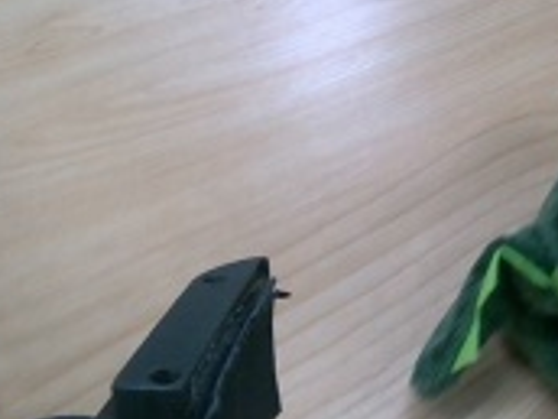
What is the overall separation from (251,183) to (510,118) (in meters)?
0.106

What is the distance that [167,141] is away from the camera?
27.9 centimetres

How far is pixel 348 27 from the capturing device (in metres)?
0.321

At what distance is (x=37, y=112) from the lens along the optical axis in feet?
0.966

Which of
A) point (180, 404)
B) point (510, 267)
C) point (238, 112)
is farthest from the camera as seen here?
point (238, 112)

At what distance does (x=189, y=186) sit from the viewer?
262 millimetres

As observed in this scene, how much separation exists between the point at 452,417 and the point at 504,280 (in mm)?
45

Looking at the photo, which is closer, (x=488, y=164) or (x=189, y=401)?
(x=189, y=401)

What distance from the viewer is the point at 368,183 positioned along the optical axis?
256 mm

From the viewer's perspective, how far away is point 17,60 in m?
0.317

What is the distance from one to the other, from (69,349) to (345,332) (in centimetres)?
8.3

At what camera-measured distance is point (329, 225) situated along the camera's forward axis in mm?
244

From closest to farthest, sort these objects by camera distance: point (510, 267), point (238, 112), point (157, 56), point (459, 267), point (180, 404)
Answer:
1. point (180, 404)
2. point (510, 267)
3. point (459, 267)
4. point (238, 112)
5. point (157, 56)

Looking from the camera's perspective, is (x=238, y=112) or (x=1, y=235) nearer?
(x=1, y=235)

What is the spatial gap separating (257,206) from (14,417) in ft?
0.331

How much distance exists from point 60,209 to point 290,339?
97 millimetres

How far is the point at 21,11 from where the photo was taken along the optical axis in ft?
1.119

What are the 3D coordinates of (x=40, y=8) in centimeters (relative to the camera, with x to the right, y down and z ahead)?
(-10.4, -8.8, 34.2)

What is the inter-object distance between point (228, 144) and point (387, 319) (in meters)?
0.097

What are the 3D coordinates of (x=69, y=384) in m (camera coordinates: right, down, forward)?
(-0.060, 0.051, 0.212)

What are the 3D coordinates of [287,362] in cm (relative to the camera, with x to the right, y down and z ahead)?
(0.3, 4.6, 21.0)

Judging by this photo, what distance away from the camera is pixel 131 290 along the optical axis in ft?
0.764

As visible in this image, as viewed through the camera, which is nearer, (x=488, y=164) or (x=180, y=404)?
(x=180, y=404)
